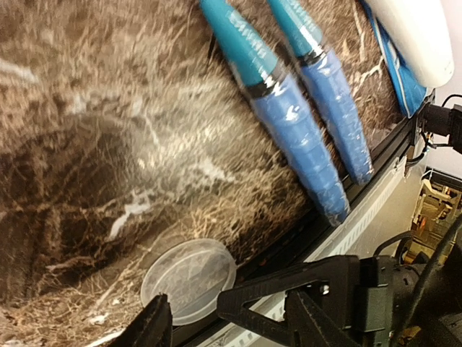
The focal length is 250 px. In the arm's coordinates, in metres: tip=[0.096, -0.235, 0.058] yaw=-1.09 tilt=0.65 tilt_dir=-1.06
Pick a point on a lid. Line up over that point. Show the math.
Lid: at (198, 269)
Where the gripper would land: (173, 245)
Error right in the image ≈ 0.013 m
Error up in the image ≈ -0.025 m
Image right, in the arm's axes = (cos(yaw), sin(yaw)) = (cos(-1.09), sin(-1.09)) = (0.462, -0.887)
Image up, in the arm's axes = (-sin(yaw), cos(yaw)) = (0.887, 0.462)
Move = error right * image right + error up * image up = 0.013 * (0.462, -0.887) + (-0.025) * (0.887, 0.462) = (-0.016, -0.023) m
Goal = tip + move = (0.096, -0.235) + (-0.016, -0.023) = (0.080, -0.258) m
Length of the move = sqrt((-0.016)^2 + (-0.023)^2) = 0.028 m
Lined up before moving (within 0.02 m)? 0.028 >= 0.02, so no
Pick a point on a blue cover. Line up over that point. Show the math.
Blue cover: at (411, 93)
Where the gripper would land: (173, 245)
Error right in the image ≈ 0.345 m
Error up in the image ≈ 0.080 m
Image right, in the arm's axes = (cos(yaw), sin(yaw)) = (cos(-1.09), sin(-1.09)) = (0.462, -0.887)
Image up, in the arm's axes = (-sin(yaw), cos(yaw)) = (0.887, 0.462)
Move = error right * image right + error up * image up = 0.345 * (0.462, -0.887) + 0.080 * (0.887, 0.462) = (0.230, -0.269) m
Goal = tip + move = (0.096, -0.235) + (0.230, -0.269) = (0.326, -0.504) m
Length of the move = sqrt(0.230^2 + (-0.269)^2) = 0.354 m
Lined up before moving (within 0.02 m)? 0.354 >= 0.02, so no
